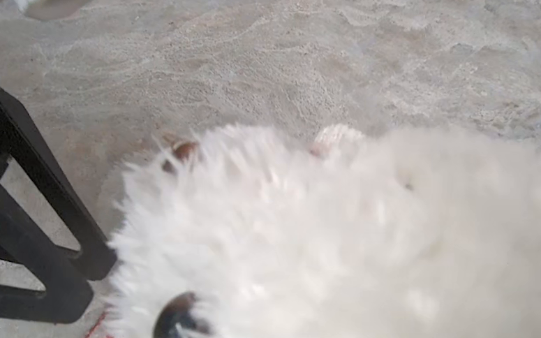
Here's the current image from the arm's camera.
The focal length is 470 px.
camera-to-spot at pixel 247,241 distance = 8.0 cm.
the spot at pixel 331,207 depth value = 8.0 cm.
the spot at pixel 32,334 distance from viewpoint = 29.7 cm.
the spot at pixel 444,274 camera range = 7.0 cm.
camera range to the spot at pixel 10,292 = 17.2 cm.
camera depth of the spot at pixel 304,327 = 6.7 cm.
